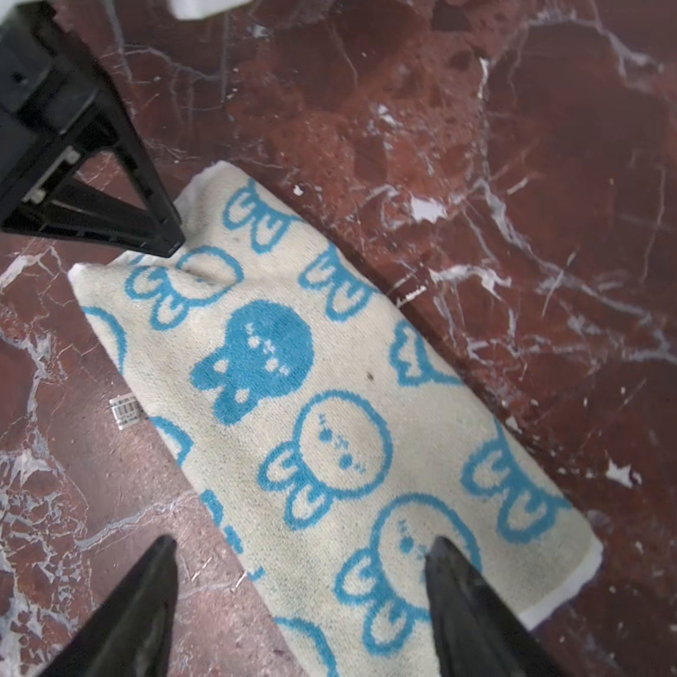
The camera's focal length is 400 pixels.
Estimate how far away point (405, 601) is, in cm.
17.9
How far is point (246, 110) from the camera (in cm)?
26.8
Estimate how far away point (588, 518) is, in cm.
18.7
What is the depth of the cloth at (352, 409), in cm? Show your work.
Real size ≈ 12.9 cm
Edges: (213, 513), (433, 350)
Size in the image = sqrt((433 - 213)^2 + (513 - 350)^2) = 274 px
Distance = focal length * real size / size in the image = 400 * 12.9 / 274 = 18.8 cm
